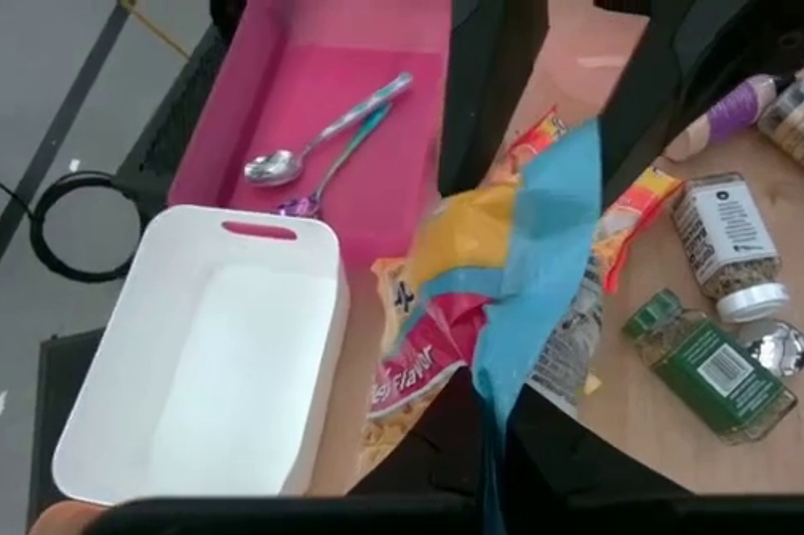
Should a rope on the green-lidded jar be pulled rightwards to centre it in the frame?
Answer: No.
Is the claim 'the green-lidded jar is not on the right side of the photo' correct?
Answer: No.
